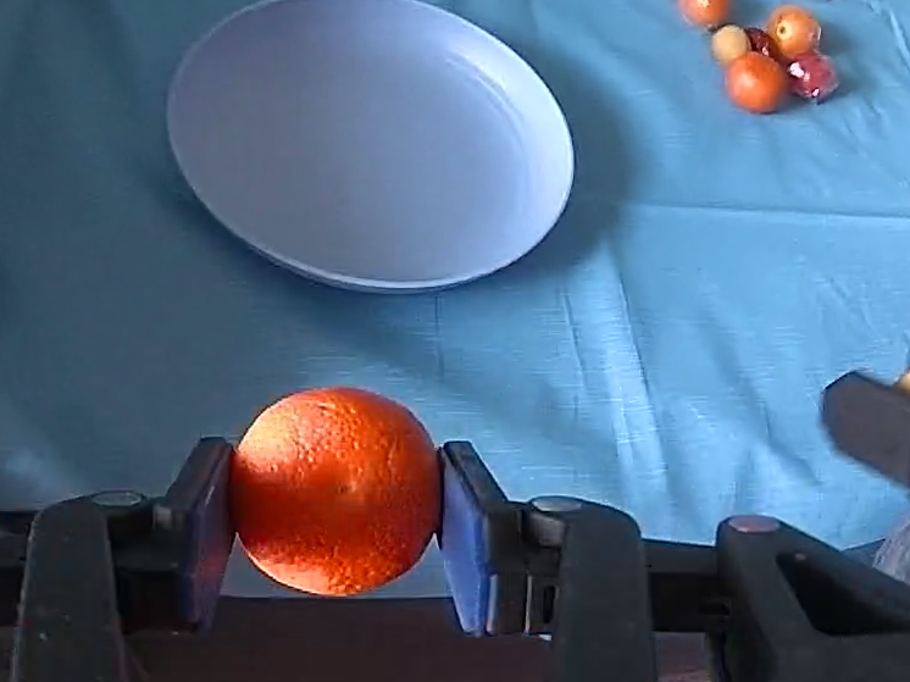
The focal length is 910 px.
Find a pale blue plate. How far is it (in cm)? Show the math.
Pixel: (244, 110)
Edges: (169, 92), (570, 192)
Size in pixels = sqrt((570 - 169)**2 + (192 - 92)**2) = 413 px
True size ~ 19.7 cm
Depth = focal length * true size / size in pixels = 910 * 19.7 / 413 = 43.4 cm
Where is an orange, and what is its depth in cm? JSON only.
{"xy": [337, 488], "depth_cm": 12.9}
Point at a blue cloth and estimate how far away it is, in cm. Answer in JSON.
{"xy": [794, 259], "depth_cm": 44.5}
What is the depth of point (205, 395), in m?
0.36
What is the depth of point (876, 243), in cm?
46.0
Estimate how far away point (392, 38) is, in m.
0.49
